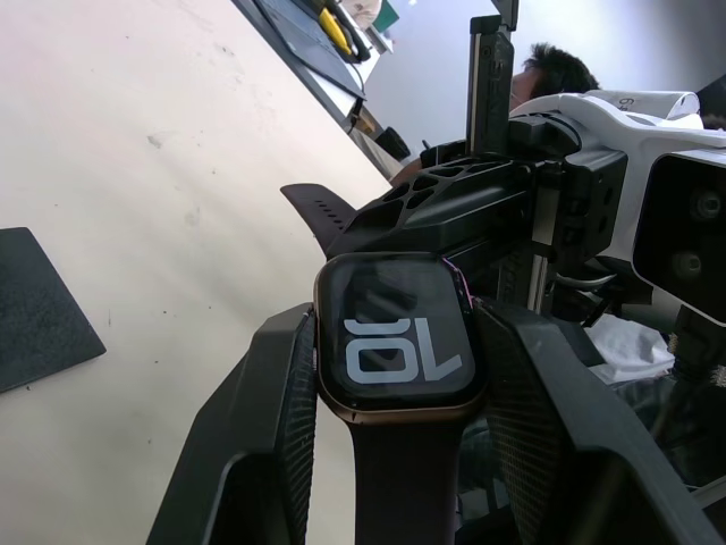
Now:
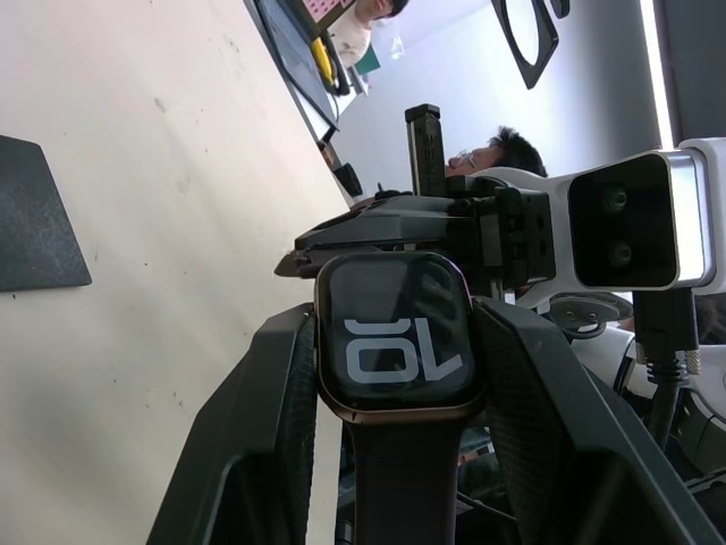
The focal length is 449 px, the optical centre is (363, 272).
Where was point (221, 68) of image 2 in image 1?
[218, 78]
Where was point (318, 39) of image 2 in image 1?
[324, 10]
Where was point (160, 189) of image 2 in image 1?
[169, 228]
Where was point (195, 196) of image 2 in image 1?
[209, 224]
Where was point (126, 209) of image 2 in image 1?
[134, 261]
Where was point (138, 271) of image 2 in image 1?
[158, 322]
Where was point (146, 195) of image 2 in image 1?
[155, 240]
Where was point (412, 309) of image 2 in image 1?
moved
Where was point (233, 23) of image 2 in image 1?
[223, 26]
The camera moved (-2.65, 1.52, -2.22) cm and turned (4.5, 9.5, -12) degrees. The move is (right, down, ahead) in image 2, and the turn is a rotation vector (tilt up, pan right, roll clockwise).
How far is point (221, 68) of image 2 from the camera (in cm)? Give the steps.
In image 1: (218, 78)
Lens distortion: small
With the camera's turn undone = (218, 78) rotated by (-4.5, -9.5, 12) degrees = (180, 74)
Parallax in x = 180 - 221 = -41 px
Pixels from centre = 180 - 363 = -183 px
Depth = (focal length * move right - pixels from centre * move ahead) / parallax = (449 * (-2.65) - (-183) * (-2.22)) / (-41) = (-1189.85 - 406.26) / (-41) = -1596.11 / (-41) = 38.9 cm
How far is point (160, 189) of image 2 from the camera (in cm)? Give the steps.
In image 1: (169, 228)
Lens distortion: small
With the camera's turn undone = (169, 228) rotated by (-4.5, -9.5, 12) degrees = (87, 210)
Parallax in x = 87 - 160 = -73 px
Pixels from centre = 87 - 363 = -276 px
Depth = (focal length * move right - pixels from centre * move ahead) / parallax = (449 * (-2.65) - (-276) * (-2.22)) / (-73) = (-1189.85 - 612.72) / (-73) = -1802.57 / (-73) = 24.7 cm
